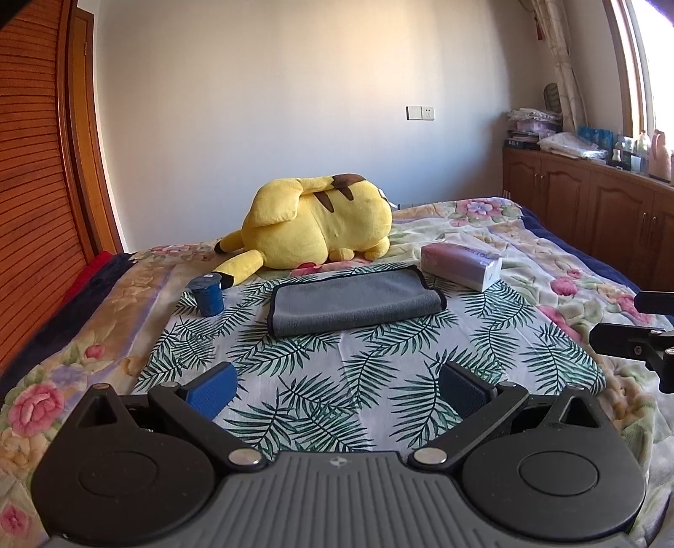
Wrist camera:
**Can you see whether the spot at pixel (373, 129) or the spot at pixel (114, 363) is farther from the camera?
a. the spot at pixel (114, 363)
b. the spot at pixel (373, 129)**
b.

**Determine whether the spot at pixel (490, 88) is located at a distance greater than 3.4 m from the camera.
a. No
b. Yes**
a.

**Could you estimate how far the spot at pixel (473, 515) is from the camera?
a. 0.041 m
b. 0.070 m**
a.

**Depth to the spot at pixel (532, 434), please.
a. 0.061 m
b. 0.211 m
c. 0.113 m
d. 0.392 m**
a.

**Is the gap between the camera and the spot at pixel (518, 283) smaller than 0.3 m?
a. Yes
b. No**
b.

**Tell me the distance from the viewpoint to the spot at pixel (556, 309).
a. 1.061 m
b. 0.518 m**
b.

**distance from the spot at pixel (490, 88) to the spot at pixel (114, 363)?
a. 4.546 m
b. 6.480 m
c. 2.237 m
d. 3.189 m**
c.

